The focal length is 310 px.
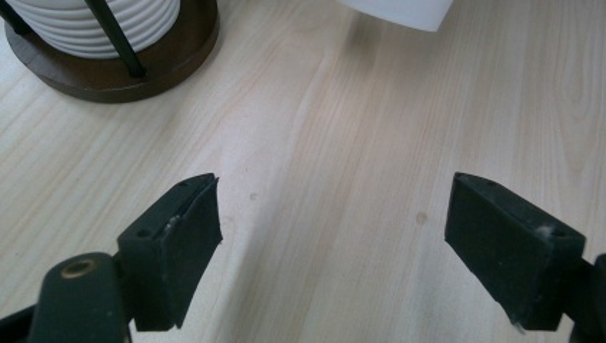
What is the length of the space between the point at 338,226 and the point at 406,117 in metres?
0.076

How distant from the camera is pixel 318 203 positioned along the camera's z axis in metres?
0.154

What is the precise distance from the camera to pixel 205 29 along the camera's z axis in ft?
0.568

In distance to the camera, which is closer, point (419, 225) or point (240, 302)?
point (240, 302)

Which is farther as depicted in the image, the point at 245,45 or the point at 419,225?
the point at 245,45

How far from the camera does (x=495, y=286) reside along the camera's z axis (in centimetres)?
7.3

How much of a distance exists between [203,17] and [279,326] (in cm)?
16.7

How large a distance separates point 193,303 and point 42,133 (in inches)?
4.51

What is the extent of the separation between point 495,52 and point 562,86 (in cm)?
4.7

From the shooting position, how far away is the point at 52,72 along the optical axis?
0.504 feet

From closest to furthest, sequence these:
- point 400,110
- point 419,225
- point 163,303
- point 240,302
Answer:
point 163,303 < point 240,302 < point 419,225 < point 400,110

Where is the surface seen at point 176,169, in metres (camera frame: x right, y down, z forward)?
(-0.063, -0.001, 0.153)

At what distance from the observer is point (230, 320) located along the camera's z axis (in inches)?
5.18

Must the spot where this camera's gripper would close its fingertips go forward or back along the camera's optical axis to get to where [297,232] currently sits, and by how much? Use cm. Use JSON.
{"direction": "forward", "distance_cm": 3.4}

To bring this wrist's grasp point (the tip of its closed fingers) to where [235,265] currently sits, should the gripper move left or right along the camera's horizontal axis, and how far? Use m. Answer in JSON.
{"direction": "left", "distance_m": 0.040}

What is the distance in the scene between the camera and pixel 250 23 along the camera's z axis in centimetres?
19.1

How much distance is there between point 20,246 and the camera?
0.134 meters

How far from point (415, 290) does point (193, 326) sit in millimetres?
99

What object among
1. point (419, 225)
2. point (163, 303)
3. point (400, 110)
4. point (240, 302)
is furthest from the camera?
point (400, 110)

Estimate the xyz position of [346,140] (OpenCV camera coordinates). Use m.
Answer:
(0.023, -0.017, 0.168)

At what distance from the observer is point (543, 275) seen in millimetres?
61

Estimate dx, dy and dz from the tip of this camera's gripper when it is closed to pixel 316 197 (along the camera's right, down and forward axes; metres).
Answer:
(-0.003, 0.006, 0.042)

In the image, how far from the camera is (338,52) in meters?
0.190

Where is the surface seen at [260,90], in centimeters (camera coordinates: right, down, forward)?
(-2.4, -4.6, 17.5)

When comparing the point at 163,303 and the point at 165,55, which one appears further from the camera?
the point at 165,55

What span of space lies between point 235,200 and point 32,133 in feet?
0.351

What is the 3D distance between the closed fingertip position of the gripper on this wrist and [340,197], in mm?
44
